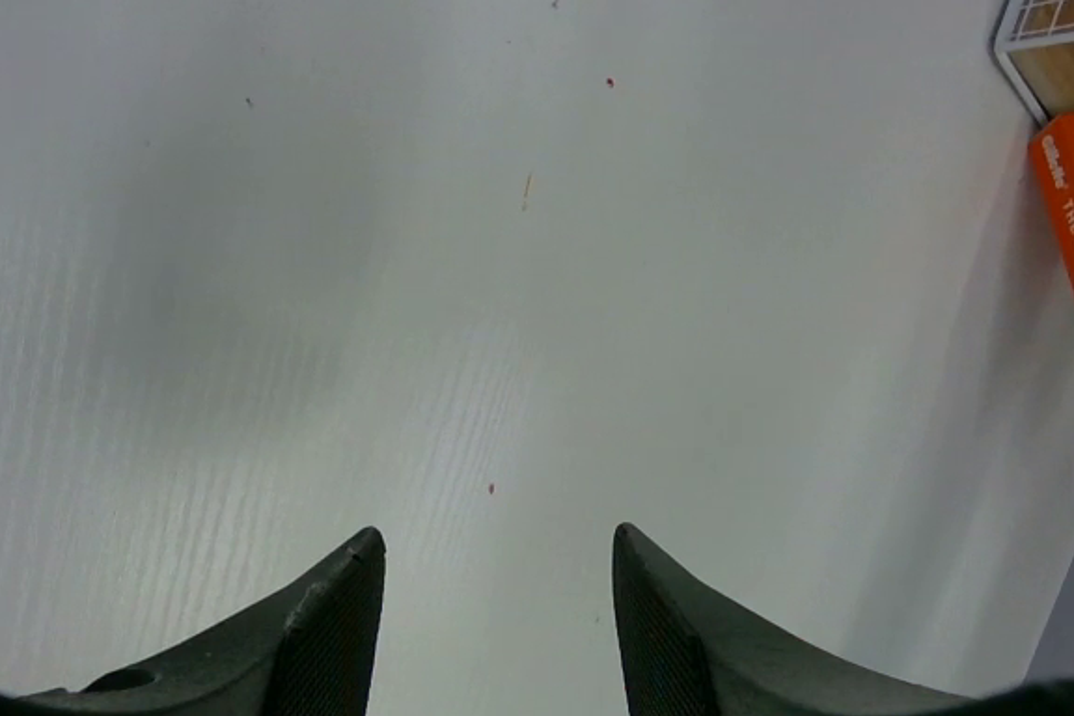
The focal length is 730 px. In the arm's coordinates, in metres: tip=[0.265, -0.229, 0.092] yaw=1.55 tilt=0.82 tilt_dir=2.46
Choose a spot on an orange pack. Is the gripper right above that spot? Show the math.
Orange pack: at (1058, 148)
Spot straight below the gripper: (340, 451)
Gap right in the image ≈ 0.368 m
Gap up in the image ≈ 0.106 m
Image right, in the arm's axes = (cos(yaw), sin(yaw)) = (cos(1.55), sin(1.55)) = (0.021, 1.000)
Image up, in the arm's axes = (-sin(yaw), cos(yaw)) = (-1.000, 0.021)
Move = gap right × image right + gap up × image up = 0.368 × (0.021, 1.000) + 0.106 × (-1.000, 0.021) = (-0.098, 0.370) m
Target = tip + move = (0.265, -0.229) + (-0.098, 0.370) = (0.167, 0.141) m
Length of the move = √((-0.098)² + 0.370²) = 0.383 m
Lined up (within 0.02 m)? 0.383 ≥ 0.02, so no
